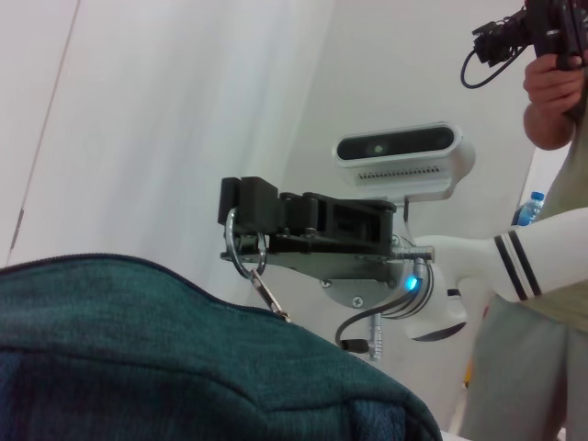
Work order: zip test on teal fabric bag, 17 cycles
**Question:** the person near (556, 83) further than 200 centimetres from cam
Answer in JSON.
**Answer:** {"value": false}

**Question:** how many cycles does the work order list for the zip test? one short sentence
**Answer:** The work order lists 17 cycles.

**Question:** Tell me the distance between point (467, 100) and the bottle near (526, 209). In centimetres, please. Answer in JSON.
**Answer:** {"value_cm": 33}

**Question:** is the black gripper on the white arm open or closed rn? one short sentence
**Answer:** The black gripper looks closed.

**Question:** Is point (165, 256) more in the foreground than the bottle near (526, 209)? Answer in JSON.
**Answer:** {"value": true}

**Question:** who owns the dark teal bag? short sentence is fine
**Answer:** I can't tell who owns the bag from the photo.

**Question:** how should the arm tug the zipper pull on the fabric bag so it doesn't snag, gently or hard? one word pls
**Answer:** Gently

